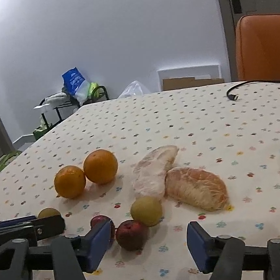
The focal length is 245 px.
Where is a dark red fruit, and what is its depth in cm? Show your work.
Pixel: (132, 234)
Opposite edges: (116, 228), (145, 242)
Size in the image = √((145 - 116)² + (242 - 228)²) = 32 px
Actual size ≈ 2.6 cm
Depth = focal length · actual size / size in the image = 245 · 2.6 / 32 = 19.9 cm
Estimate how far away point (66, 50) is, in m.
1.820
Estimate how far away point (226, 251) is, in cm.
8.4
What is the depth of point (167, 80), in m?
1.670
